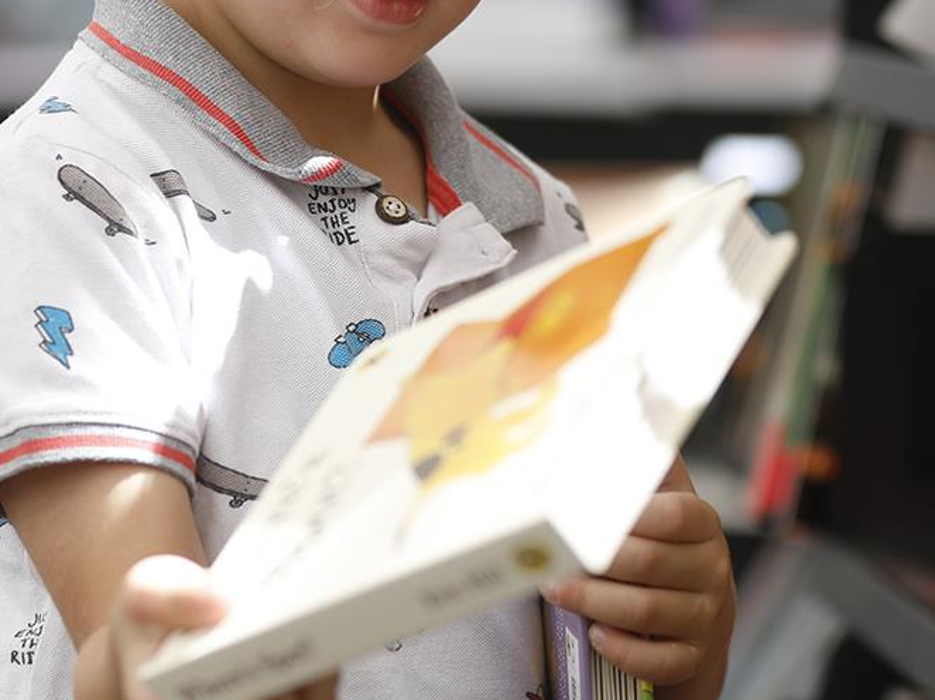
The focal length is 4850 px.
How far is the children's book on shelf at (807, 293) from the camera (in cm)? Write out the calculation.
Edge pixels: (856, 116), (766, 521)
Real size ≈ 14.8 cm
Size in pixels = √((856 − 766)² + (521 − 116)²) = 415 px
Depth = focal length × real size ÷ size in pixels = 4850 × 14.8 ÷ 415 = 173.0 cm
